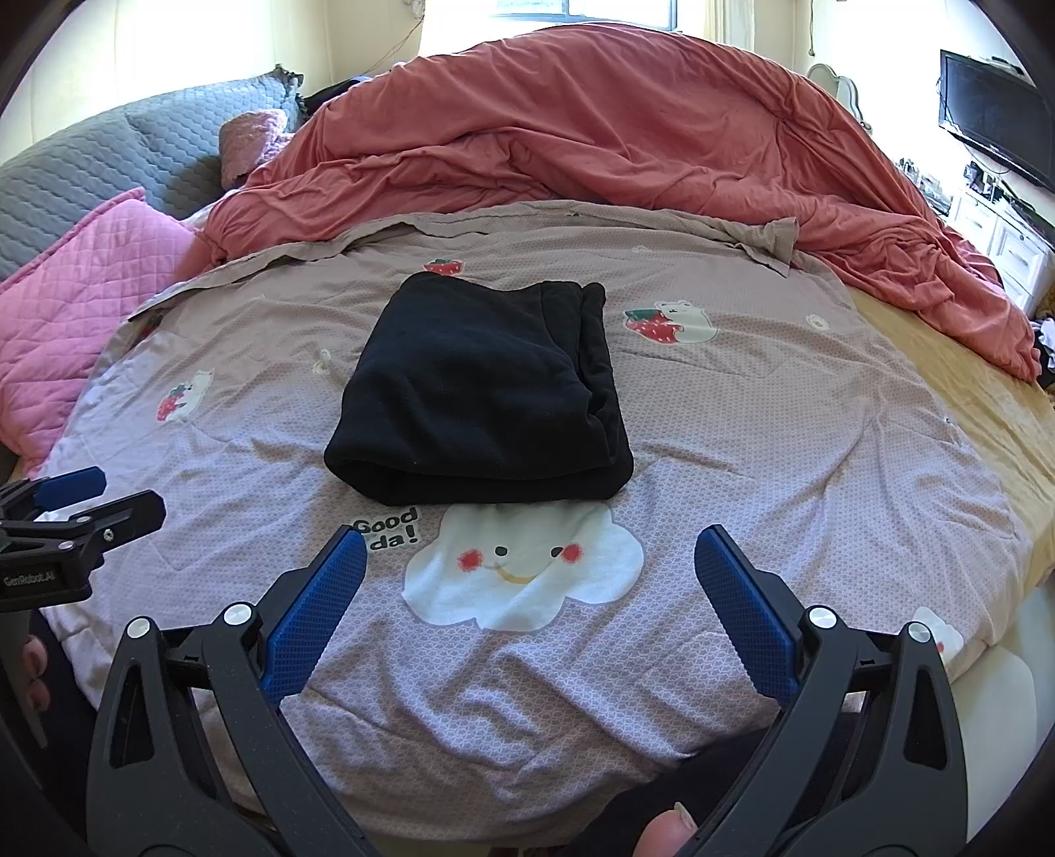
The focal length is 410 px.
Input: Compute the depth of the pink quilt seen at (617, 114) in camera coordinates.
[A] 15 in
[B] 22 in
Output: B
Input: What does the black garment seen at (478, 394) measure across?
[A] 11 in
[B] 26 in
[C] 17 in
[D] 7 in
Output: D
Input: Can you estimate how far the black garment seen at (478, 394) is from the pink quilt seen at (617, 114)?
[A] 37 in
[B] 26 in
Output: B
Input: What's the distance to the black garment seen at (478, 394) from the camera position?
[A] 20 in
[B] 75 in
[C] 39 in
[D] 10 in
Output: D
